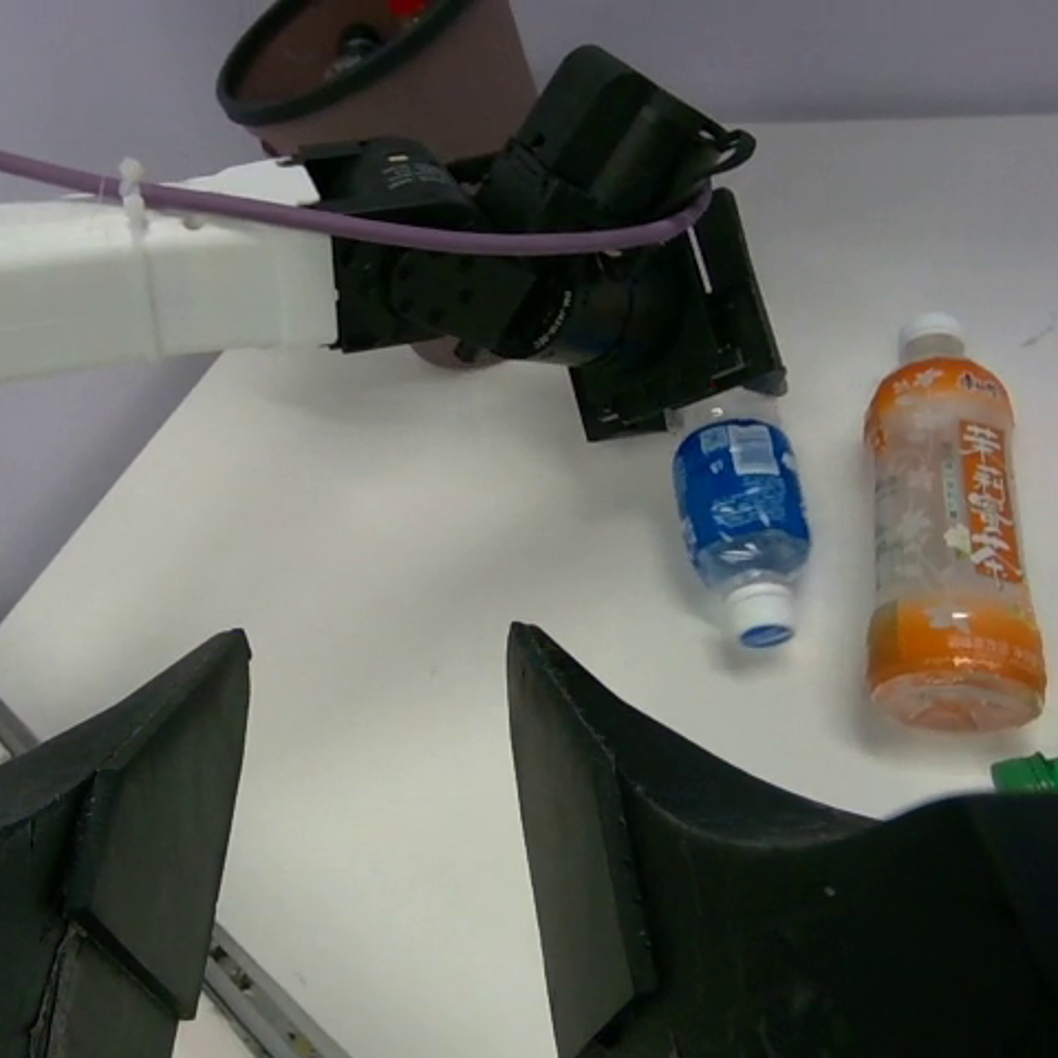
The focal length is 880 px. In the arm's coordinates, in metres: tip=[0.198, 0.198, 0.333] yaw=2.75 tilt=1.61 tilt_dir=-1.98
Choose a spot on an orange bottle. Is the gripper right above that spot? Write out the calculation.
Orange bottle: pixel (955, 638)
Spot straight below the gripper: (738, 1034)
Error right in the picture ≈ 0.127 m
Error up in the picture ≈ 0.115 m
Picture right, in the arm's axes = (cos(yaw), sin(yaw)) = (cos(2.75), sin(2.75)) = (-0.924, 0.382)
Picture up, in the arm's axes = (-sin(yaw), cos(yaw)) = (-0.382, -0.924)
Move = error right · picture right + error up · picture up = 0.127 · (-0.924, 0.382) + 0.115 · (-0.382, -0.924) = (-0.161, -0.058) m
Target = tip + move = (0.198, 0.198) + (-0.161, -0.058) = (0.037, 0.140) m
Distance to move = √((-0.161)² + (-0.058)²) = 0.171 m
Lined up (within 0.02 m)? 0.171 ≥ 0.02, so no
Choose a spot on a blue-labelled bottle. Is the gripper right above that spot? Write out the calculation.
Blue-labelled bottle: pixel (735, 463)
Spot straight below the gripper: (738, 1034)
Error right in the picture ≈ 0.071 m
Error up in the picture ≈ 0.228 m
Picture right, in the arm's axes = (cos(yaw), sin(yaw)) = (cos(2.75), sin(2.75)) = (-0.924, 0.382)
Picture up, in the arm's axes = (-sin(yaw), cos(yaw)) = (-0.382, -0.924)
Move = error right · picture right + error up · picture up = 0.071 · (-0.924, 0.382) + 0.228 · (-0.382, -0.924) = (-0.153, -0.184) m
Target = tip + move = (0.198, 0.198) + (-0.153, -0.184) = (0.045, 0.014) m
Distance to move = √((-0.153)² + (-0.184)²) = 0.239 m
Lined up (within 0.02 m)? 0.239 ≥ 0.02, so no
